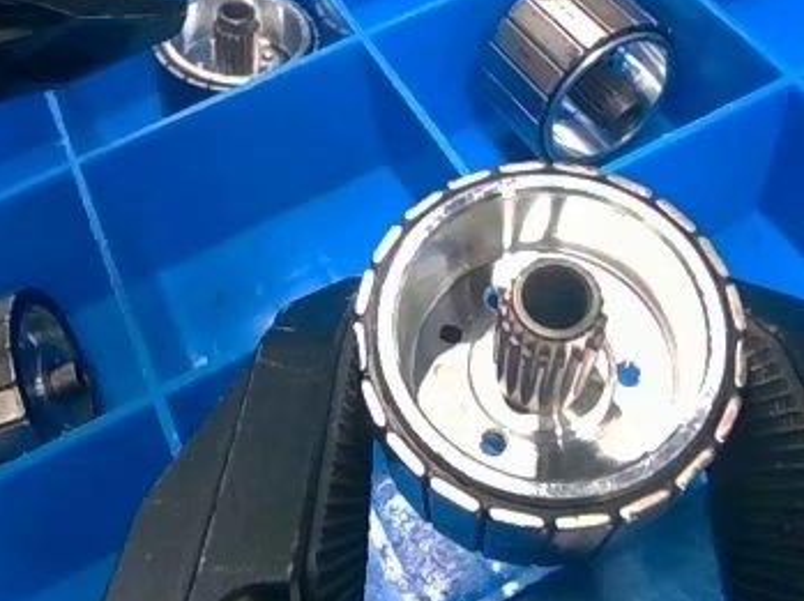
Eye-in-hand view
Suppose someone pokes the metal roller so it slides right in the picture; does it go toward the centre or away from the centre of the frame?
away from the centre
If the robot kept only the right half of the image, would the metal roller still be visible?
yes
